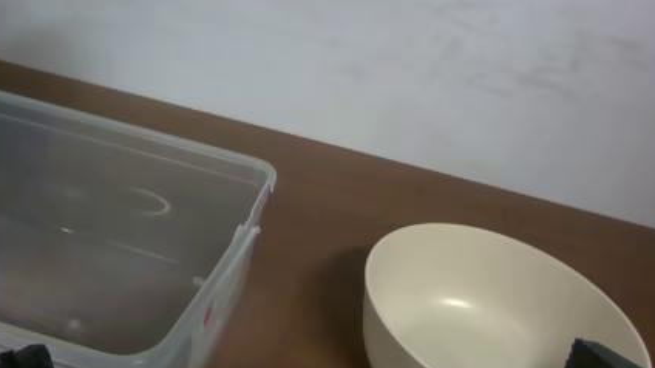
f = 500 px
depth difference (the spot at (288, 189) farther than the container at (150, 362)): 33.9 centimeters
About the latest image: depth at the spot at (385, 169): 60.8 centimeters
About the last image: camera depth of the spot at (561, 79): 55.8 centimeters
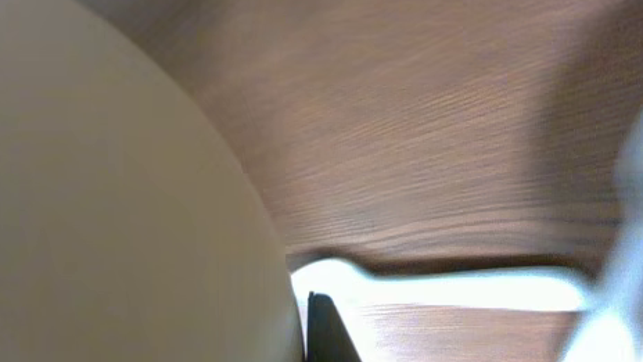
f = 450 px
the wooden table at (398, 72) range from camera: 21.0 centimeters
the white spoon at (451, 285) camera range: 24.6 centimeters
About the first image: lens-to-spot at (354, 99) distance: 60.9 centimeters
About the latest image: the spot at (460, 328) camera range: 25.5 centimeters
